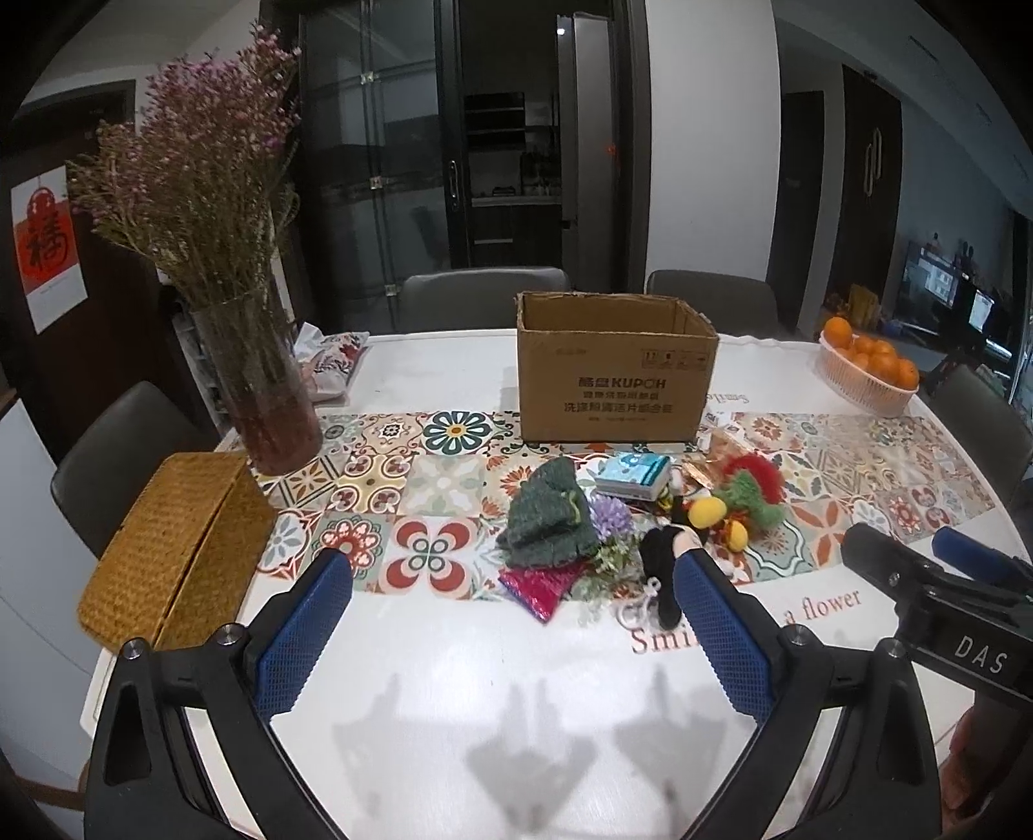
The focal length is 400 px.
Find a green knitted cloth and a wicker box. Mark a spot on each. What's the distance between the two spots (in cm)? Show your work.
Green knitted cloth: at (550, 529), depth ≈ 33.3 cm
Wicker box: at (192, 590), depth ≈ 24.7 cm
Gap in the image plane ≈ 32.1 cm
Depth gap = 33.3 - 24.7 = 8.6 cm
Distance = sqrt(gap in the image plane^2 + depth gap^2) = sqrt(32.1^2 + 8.6^2) = 33.2 cm
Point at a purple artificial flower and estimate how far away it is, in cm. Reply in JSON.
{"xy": [611, 517], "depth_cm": 33.8}
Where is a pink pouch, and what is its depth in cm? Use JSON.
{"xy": [540, 590], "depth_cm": 32.1}
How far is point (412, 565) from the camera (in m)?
0.37
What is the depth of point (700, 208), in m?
1.26
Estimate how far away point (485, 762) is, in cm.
22.1
